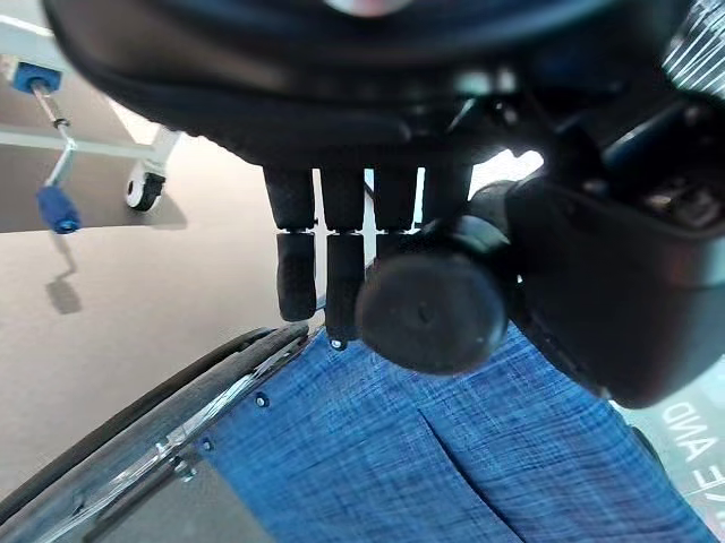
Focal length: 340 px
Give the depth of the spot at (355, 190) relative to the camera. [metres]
About 0.113m
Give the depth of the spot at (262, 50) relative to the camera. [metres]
About 0.049m
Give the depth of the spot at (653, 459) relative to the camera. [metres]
About 0.207m
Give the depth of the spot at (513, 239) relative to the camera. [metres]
About 0.072m
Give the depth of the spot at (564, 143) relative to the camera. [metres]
About 0.055m
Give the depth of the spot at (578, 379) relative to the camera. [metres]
About 0.074m
